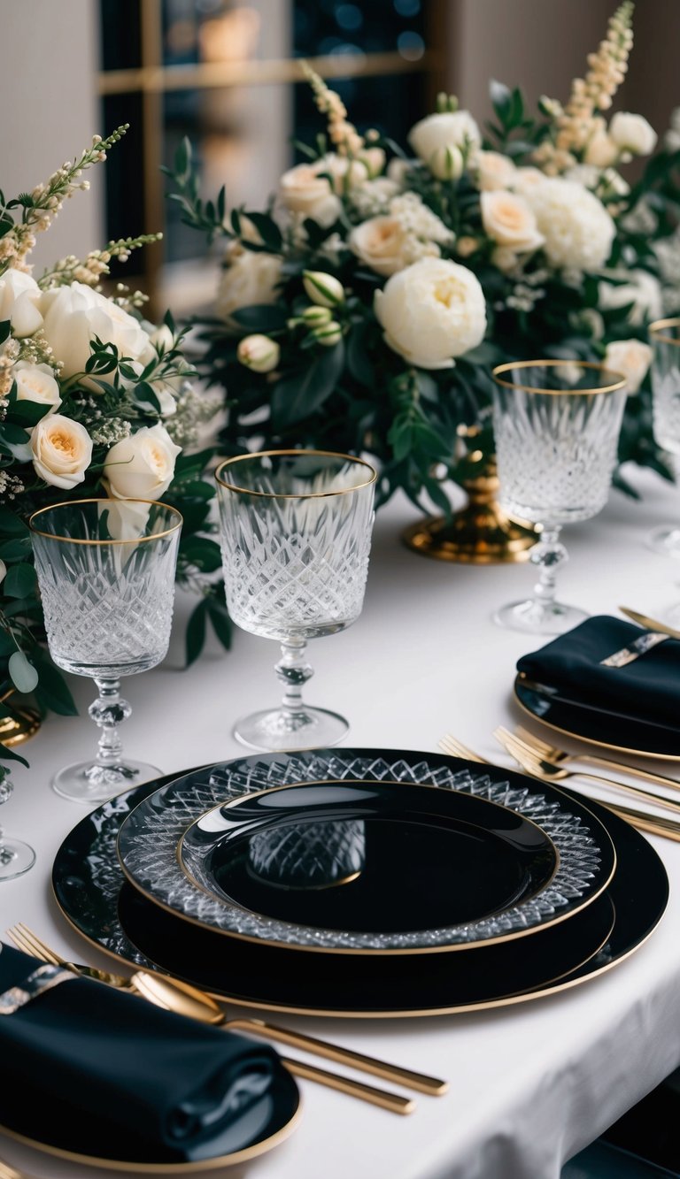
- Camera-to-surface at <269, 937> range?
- 1.02 meters
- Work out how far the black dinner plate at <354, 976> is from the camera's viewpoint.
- 1.02 meters
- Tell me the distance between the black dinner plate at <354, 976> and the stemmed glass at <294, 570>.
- 0.31 meters
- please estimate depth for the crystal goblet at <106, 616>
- 1.19 meters
